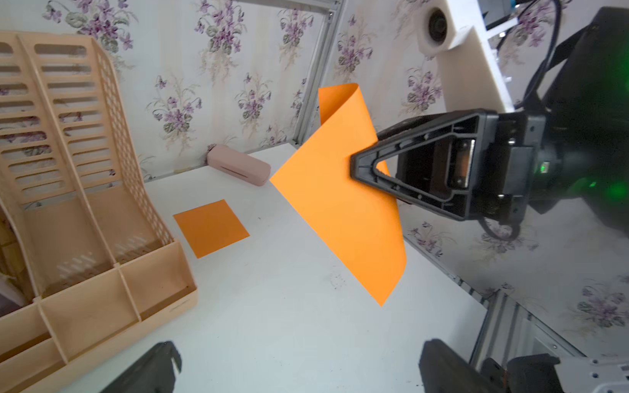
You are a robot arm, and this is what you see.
Q1. How far is the surface at 124,84 from me, looking through this camera?
(A) 101 centimeters
(B) 48 centimeters
A1. (B)

Q2. What distance separates the pink oblong case located at 238,169 from the surface at 363,114?
(A) 55 centimeters
(B) 116 centimeters
(C) 26 centimeters
A2. (A)

Q3. what is distance of the pink oblong case located at 238,169 to the camera
(A) 31 centimeters
(B) 15 centimeters
(C) 142 centimeters
(D) 67 centimeters
A3. (D)

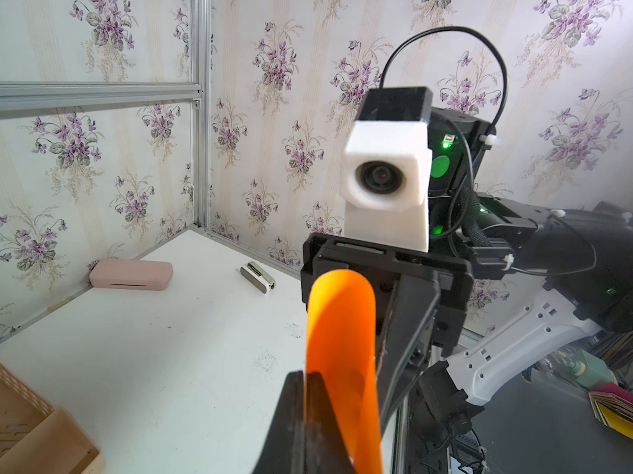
Q4. How far is the small stapler located at 257,276 from me, looking through this camera?
(A) 71 centimeters
(B) 155 centimeters
A4. (A)

Q5. What distance separates the surface at 29,184 from the pink case located at 131,274?
(A) 25 centimeters
(B) 80 centimeters
(C) 54 centimeters
(D) 36 centimeters
A5. (A)

Q6. what is distance of the surface at 112,24 to the camera
(A) 27 centimeters
(B) 50 centimeters
A6. (B)

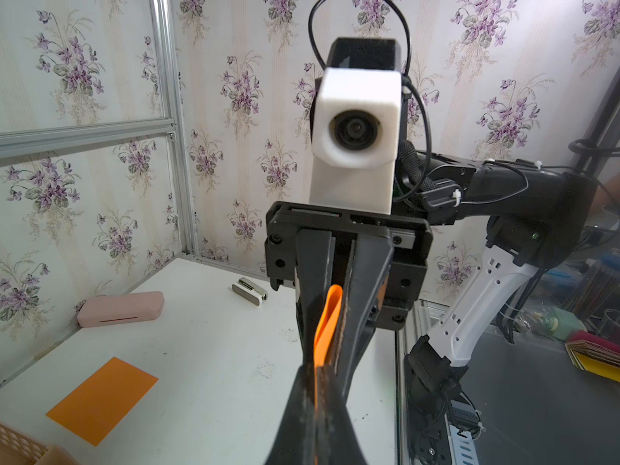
Q7. How far is the paper located at 330,318 from me, looking through this camera?
(A) 6 centimeters
(B) 10 centimeters
(C) 17 centimeters
(D) 28 centimeters
A7. (B)

Q8. What distance separates the paper located at 330,318 from the pink case located at 121,309?
(A) 18 centimeters
(B) 72 centimeters
(C) 36 centimeters
(D) 141 centimeters
A8. (B)

Q9. what is distance of the pink case located at 121,309 to the camera
(A) 38 centimeters
(B) 105 centimeters
(C) 64 centimeters
(D) 174 centimeters
A9. (C)

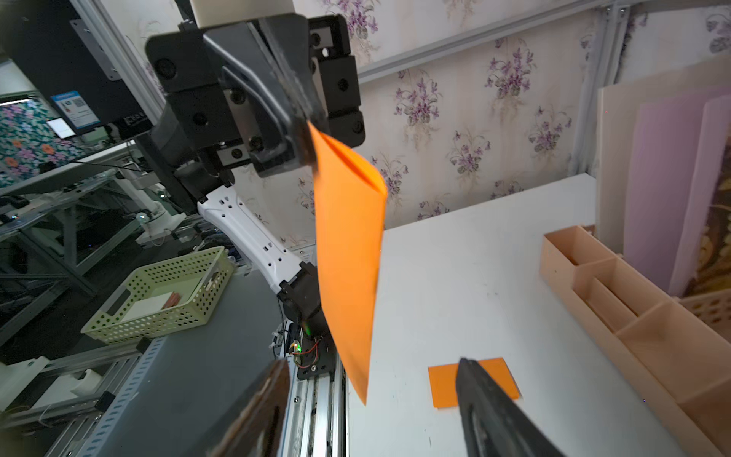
Q10. How far is the blue sticker located at 73,108 from me, looking through this camera?
(A) 39 centimeters
(B) 59 centimeters
A10. (B)

Q11. What distance separates the surface at 99,98 from the blue sticker located at 73,108?
(A) 5 centimeters
(B) 4 centimeters
A11. (A)

Q12. what is distance of the surface at 634,192 to the camera
(A) 24 centimeters
(B) 16 centimeters
(C) 35 centimeters
A12. (C)

